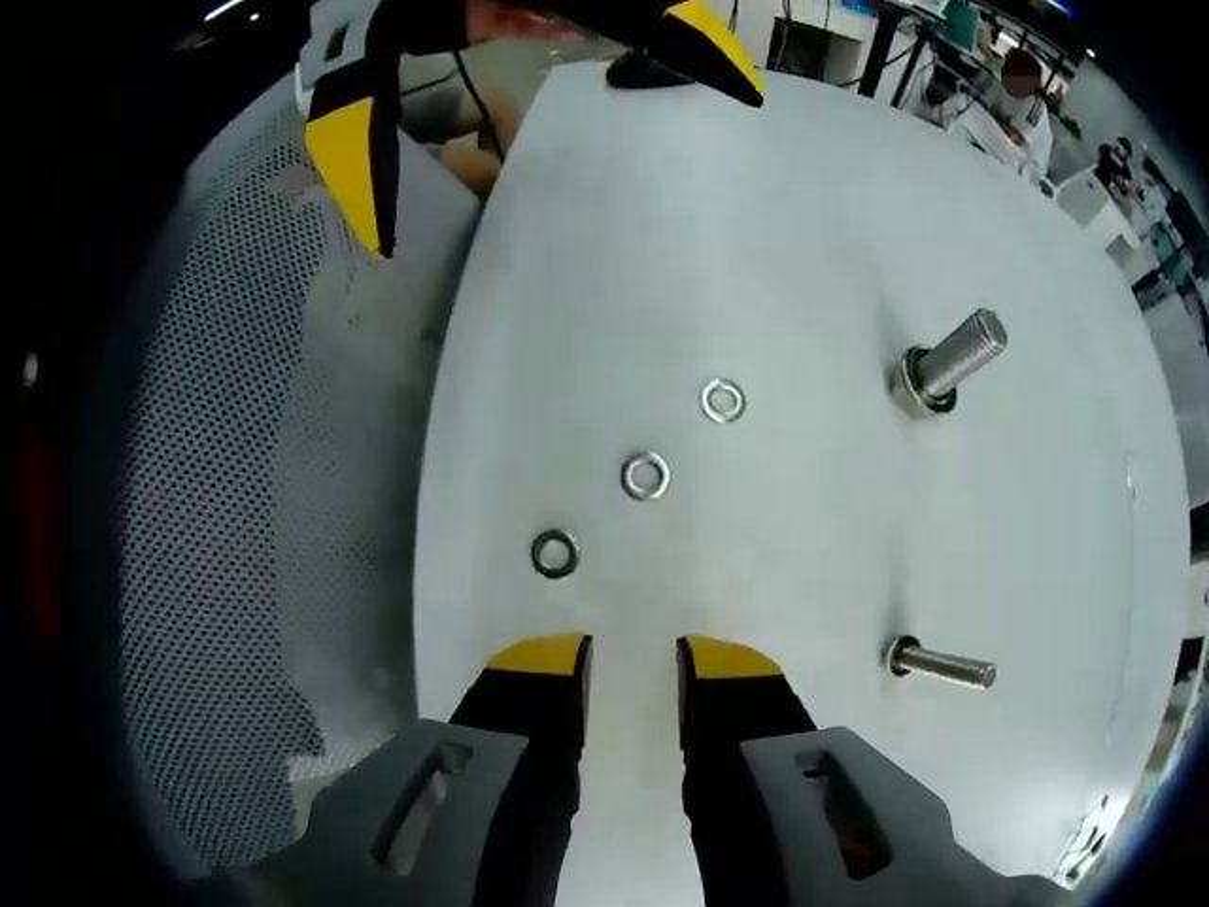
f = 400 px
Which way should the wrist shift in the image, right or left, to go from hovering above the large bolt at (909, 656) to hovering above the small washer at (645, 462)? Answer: Left
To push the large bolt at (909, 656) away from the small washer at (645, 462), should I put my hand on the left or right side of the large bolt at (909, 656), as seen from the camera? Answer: Left
